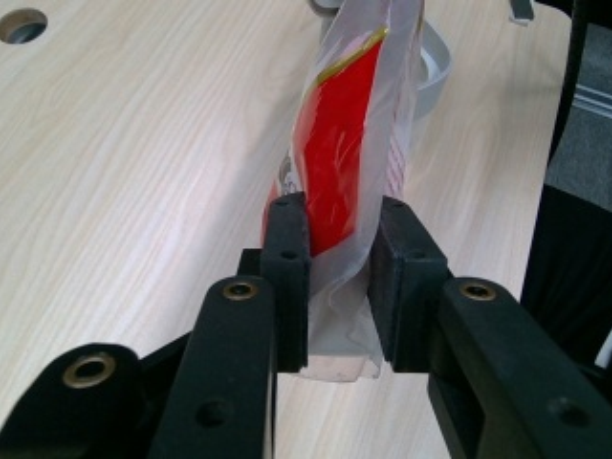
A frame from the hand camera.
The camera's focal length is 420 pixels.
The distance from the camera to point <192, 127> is 367 millimetres.
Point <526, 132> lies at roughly 373 millimetres from the camera.
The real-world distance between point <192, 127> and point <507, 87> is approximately 299 millimetres.
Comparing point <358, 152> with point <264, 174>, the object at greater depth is point <264, 174>.
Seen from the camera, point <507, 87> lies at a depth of 394 millimetres.
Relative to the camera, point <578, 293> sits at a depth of 390 millimetres.
